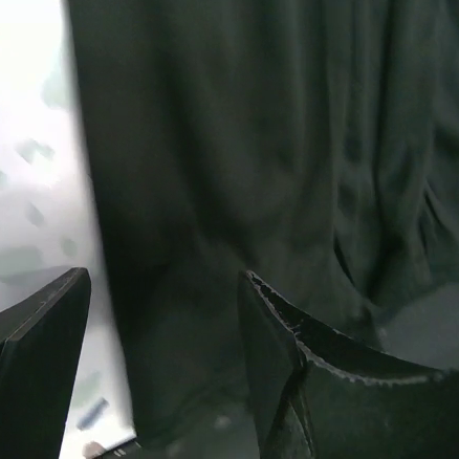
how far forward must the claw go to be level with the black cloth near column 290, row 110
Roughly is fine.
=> The black cloth near column 290, row 110 is 6cm ahead.
